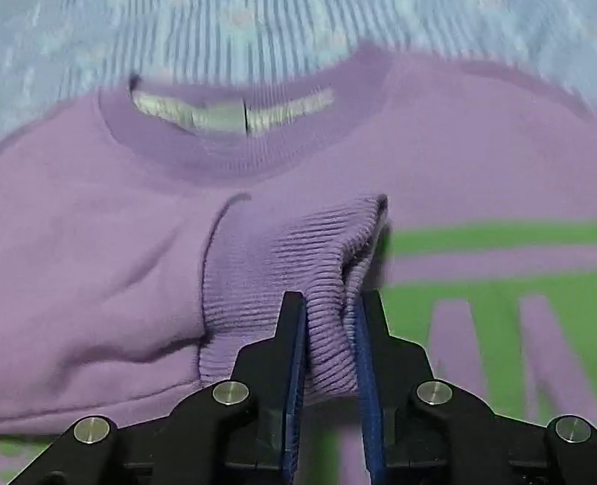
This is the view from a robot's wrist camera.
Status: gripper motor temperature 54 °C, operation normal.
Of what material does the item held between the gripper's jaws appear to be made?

Ribbed knit fabric

Based on this photo, what's the distance between the collar at [241, 130] and pixel [339, 152]?

4.7 cm

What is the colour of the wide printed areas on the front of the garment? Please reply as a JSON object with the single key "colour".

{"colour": "green"}

Tell me the distance from the viewpoint to pixel [548, 141].

15.4 cm

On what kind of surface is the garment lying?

The garment is lying on a light blue, striped surface that appears to be fabric.

Depth of pixel [339, 152] from the viewer?

17.7 cm

Tell me the distance from the viewpoint to the collar at [241, 130].

19.6 cm

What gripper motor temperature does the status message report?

54 °C

